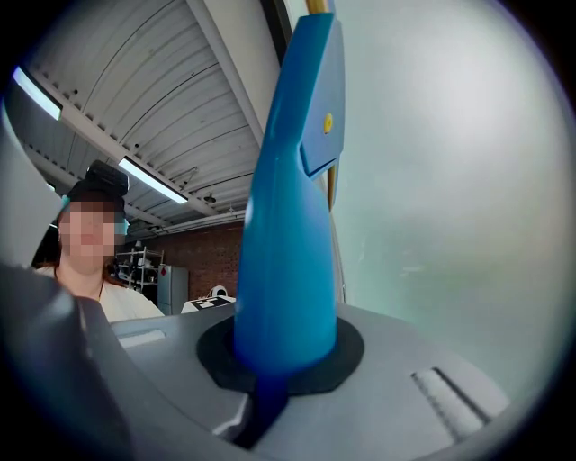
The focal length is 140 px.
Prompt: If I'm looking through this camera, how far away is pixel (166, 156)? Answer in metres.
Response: From the lens, pixel (166, 156) is about 1.38 meters away.

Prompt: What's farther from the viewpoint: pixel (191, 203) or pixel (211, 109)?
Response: Between pixel (191, 203) and pixel (211, 109), the more distant from the lens is pixel (191, 203).

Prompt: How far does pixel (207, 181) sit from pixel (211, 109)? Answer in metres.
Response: The vector from pixel (211, 109) to pixel (207, 181) has a length of 1.27 meters.

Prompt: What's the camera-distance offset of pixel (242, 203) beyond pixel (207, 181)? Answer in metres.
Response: In this image, pixel (242, 203) is behind pixel (207, 181) by roughly 0.74 meters.

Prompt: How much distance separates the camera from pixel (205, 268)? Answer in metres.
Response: From where the picture was taken, pixel (205, 268) is about 2.72 meters away.

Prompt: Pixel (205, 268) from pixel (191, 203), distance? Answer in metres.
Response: Pixel (205, 268) and pixel (191, 203) sit about 1.46 meters from each other.

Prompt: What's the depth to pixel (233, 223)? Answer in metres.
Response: The distance from the camera to pixel (233, 223) comes out to 2.94 meters.

